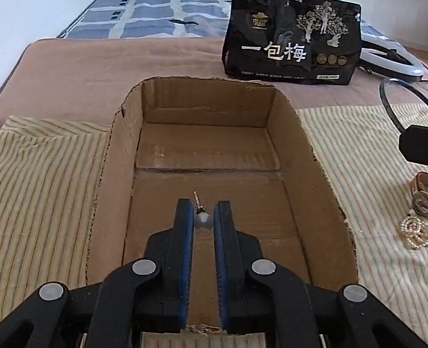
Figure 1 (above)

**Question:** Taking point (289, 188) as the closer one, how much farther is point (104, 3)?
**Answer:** Around 520 mm, I think.

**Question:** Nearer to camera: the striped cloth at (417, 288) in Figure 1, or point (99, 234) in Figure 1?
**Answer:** Point (99, 234) in Figure 1 is closest.

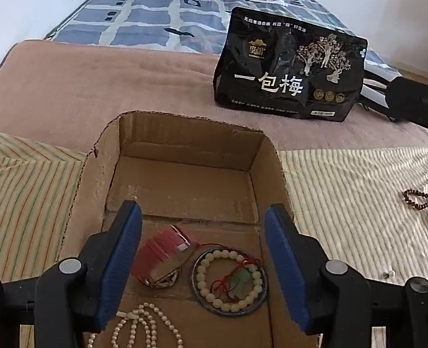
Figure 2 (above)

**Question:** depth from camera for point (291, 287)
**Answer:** Point (291, 287) sits about 86 mm away.

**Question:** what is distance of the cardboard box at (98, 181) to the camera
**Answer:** It's roughly 265 mm from the lens.

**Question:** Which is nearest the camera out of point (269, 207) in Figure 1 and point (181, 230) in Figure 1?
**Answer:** Closer: point (181, 230) in Figure 1

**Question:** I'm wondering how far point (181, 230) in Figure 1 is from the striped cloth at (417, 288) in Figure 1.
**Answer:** About 266 mm apart.

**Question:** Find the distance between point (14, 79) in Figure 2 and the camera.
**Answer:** The depth is 388 mm.

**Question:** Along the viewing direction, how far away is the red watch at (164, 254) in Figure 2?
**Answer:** Around 208 mm.

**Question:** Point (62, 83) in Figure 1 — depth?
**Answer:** Point (62, 83) in Figure 1 sits about 413 mm away.

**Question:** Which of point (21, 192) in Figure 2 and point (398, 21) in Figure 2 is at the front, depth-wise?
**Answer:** It's point (21, 192) in Figure 2.

